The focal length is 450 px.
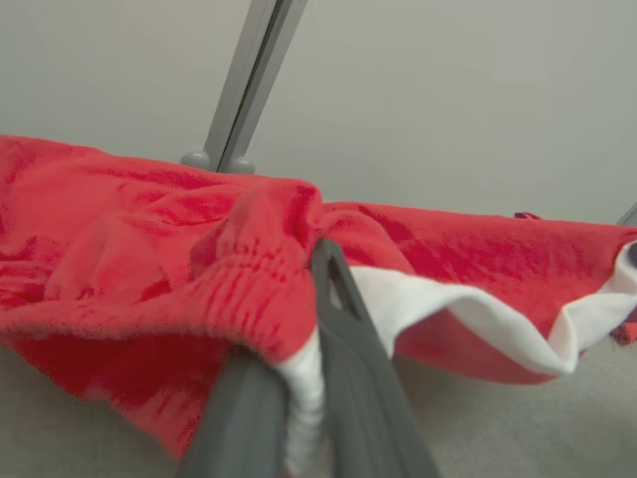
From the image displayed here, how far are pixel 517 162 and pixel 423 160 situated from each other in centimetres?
20.4

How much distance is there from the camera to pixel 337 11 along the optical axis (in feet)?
1.718

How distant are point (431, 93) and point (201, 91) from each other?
0.330 m

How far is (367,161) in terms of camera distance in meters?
0.689

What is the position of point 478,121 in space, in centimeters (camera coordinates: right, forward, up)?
(25.9, 71.2, 18.9)

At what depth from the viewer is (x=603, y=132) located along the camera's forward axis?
32.46 inches

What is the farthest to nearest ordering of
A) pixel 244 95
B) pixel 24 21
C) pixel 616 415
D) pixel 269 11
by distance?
pixel 244 95
pixel 269 11
pixel 24 21
pixel 616 415

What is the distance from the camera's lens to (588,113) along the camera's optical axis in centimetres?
77.8

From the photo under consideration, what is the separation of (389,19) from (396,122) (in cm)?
15.3

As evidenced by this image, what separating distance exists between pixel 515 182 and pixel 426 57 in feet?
1.171

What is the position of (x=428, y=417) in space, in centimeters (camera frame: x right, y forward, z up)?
(5.9, 24.0, -9.4)

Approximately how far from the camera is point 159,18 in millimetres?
463

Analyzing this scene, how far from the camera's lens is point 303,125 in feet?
2.010

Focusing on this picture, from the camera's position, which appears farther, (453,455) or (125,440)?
(453,455)

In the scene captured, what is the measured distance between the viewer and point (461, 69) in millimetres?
636

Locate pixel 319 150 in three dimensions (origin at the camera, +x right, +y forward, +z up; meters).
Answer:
(0.002, 0.648, 0.130)

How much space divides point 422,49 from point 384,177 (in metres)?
0.205

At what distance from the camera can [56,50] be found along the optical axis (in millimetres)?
450

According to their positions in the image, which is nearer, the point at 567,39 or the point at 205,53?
the point at 205,53

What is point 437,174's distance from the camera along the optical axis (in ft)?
2.497

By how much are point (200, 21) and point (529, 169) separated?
640 millimetres

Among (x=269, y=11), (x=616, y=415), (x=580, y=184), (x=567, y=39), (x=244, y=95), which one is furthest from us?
(x=580, y=184)
